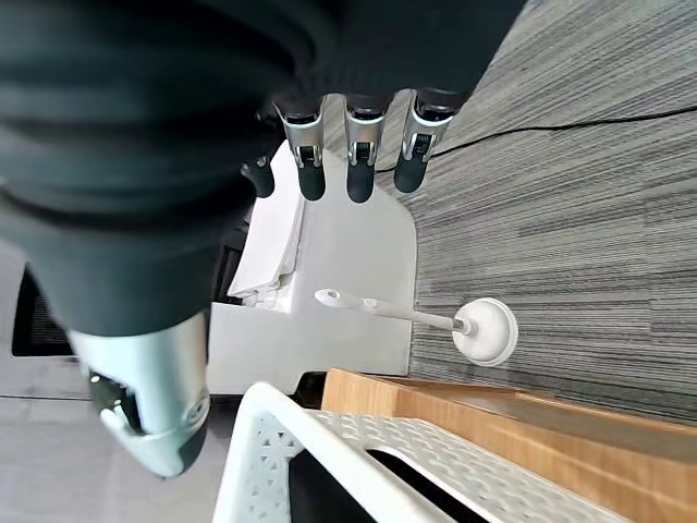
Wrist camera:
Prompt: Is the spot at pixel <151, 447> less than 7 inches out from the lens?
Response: Yes

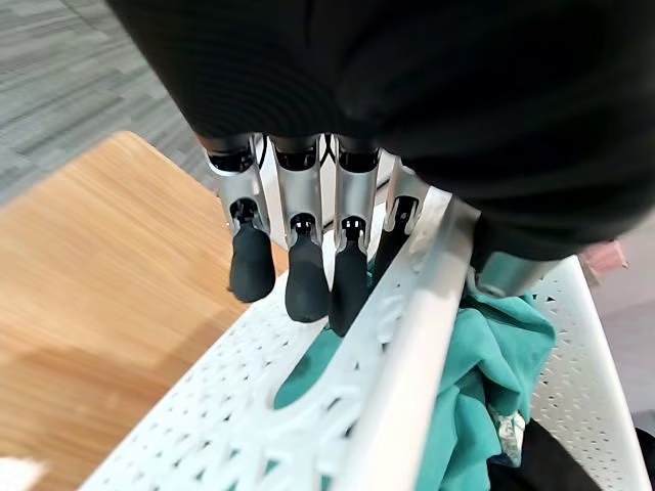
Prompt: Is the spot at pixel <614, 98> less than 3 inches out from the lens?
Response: Yes

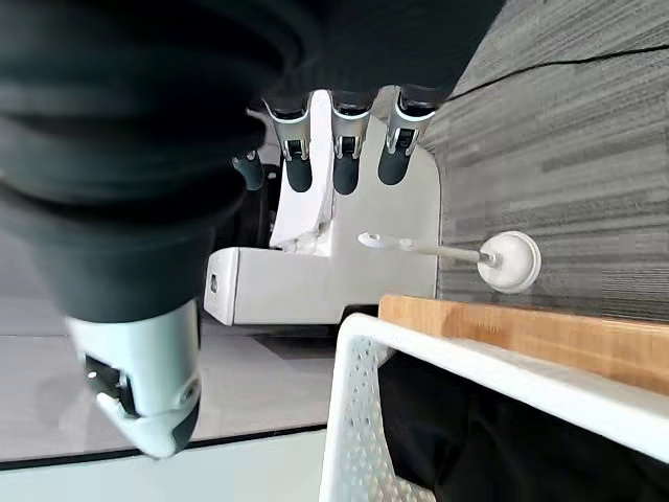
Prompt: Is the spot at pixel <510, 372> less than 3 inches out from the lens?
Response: No

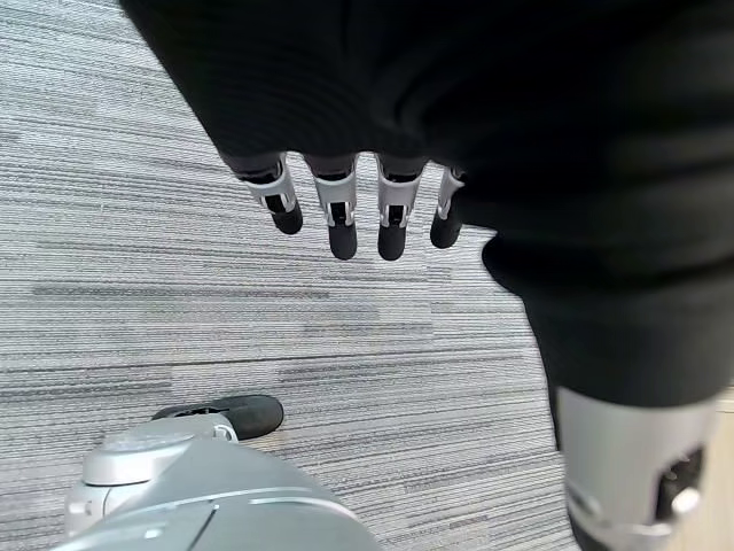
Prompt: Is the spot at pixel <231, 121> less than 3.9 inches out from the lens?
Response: Yes

